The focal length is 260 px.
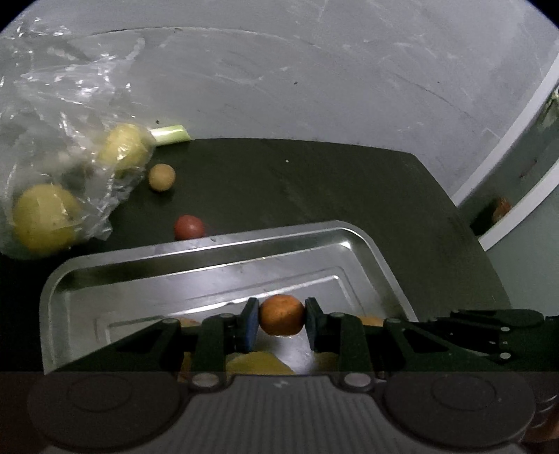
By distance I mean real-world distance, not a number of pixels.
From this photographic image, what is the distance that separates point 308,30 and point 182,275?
27.8 cm

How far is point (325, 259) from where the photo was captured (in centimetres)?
25.2

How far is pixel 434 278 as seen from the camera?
29.5 cm

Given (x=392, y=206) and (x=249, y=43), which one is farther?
(x=392, y=206)

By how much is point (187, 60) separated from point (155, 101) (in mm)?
55

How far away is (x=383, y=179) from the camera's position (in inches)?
14.96

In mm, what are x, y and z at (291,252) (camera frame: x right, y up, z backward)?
(9, -15, -245)

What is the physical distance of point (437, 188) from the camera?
0.446 meters

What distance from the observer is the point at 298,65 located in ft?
0.843

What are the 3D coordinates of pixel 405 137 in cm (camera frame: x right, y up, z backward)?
(23.8, 19.1, -44.0)

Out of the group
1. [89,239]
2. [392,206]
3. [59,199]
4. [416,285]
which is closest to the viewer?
[59,199]

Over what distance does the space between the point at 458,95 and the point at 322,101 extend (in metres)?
0.292

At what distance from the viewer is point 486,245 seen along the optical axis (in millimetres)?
670

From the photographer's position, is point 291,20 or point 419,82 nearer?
point 291,20

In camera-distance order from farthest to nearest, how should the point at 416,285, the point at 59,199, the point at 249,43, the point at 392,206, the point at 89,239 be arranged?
the point at 392,206 → the point at 416,285 → the point at 249,43 → the point at 89,239 → the point at 59,199

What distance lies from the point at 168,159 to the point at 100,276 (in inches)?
6.06

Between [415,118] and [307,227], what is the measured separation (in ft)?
1.111

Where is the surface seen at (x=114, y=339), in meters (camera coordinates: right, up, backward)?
(-0.122, -0.075, -0.149)

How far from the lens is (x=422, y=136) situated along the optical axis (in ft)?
1.480

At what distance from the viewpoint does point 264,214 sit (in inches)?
10.29

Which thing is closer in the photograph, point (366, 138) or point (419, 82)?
point (419, 82)

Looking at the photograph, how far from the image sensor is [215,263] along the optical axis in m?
0.211

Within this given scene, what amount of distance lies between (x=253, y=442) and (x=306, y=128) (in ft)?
1.205
